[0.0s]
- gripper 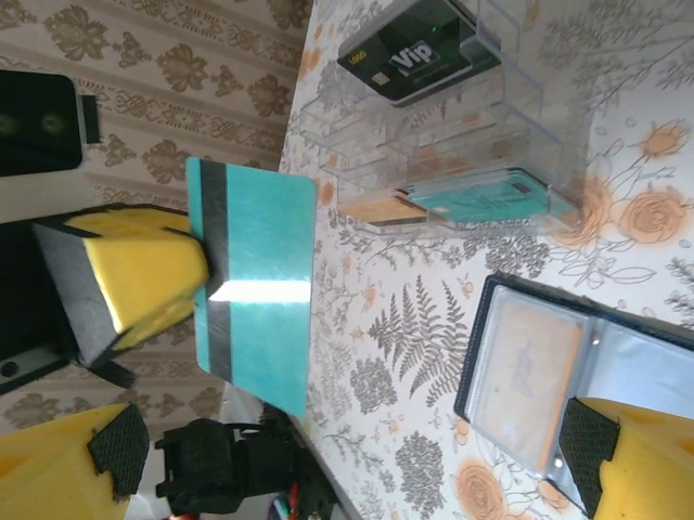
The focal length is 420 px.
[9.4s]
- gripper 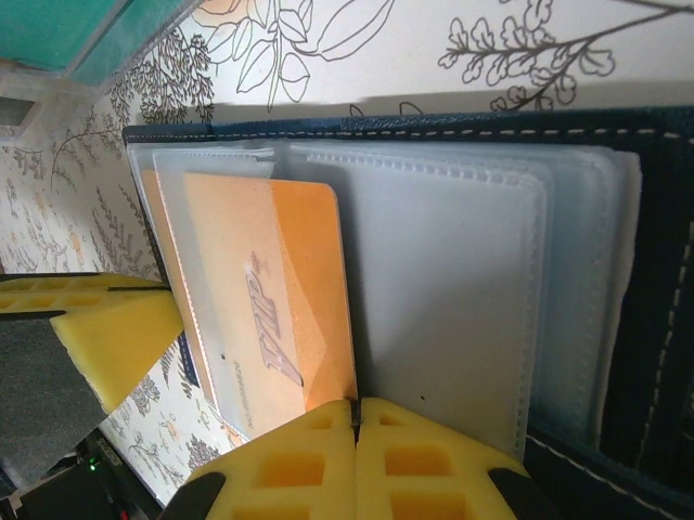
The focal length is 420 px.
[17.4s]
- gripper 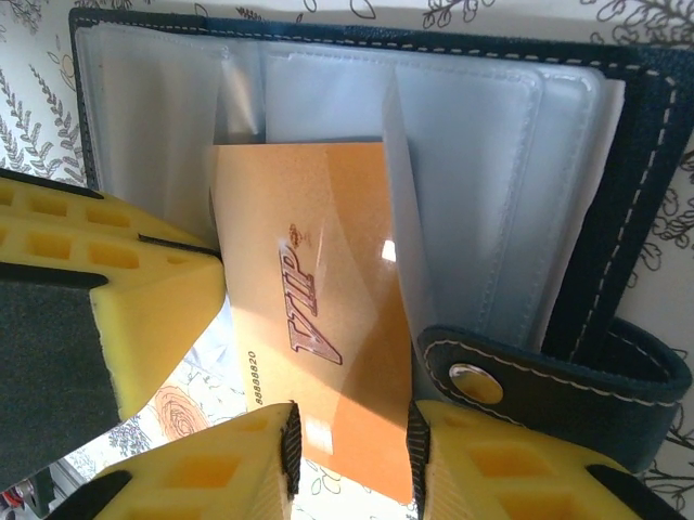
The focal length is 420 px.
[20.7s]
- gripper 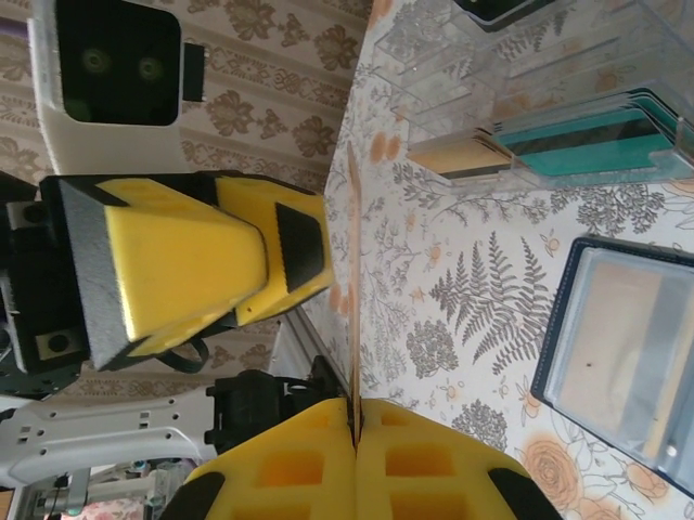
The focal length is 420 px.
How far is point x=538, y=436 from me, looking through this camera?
0.262 m

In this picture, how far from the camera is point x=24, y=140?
0.552 m

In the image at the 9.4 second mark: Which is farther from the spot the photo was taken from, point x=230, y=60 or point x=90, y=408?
Point x=90, y=408

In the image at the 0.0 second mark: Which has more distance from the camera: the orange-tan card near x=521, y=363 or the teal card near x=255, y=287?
The orange-tan card

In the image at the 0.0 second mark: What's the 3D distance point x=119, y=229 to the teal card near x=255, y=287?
0.060 m

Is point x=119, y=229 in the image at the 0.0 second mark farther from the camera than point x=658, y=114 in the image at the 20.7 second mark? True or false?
False

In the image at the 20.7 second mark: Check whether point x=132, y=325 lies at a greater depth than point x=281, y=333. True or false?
False

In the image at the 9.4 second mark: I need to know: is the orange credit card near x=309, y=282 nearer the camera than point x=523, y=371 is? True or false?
False

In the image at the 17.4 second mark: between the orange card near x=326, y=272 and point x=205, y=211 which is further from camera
Point x=205, y=211

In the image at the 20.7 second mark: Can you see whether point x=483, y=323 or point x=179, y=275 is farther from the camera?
Point x=483, y=323

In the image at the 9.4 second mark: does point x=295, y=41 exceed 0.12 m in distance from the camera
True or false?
False

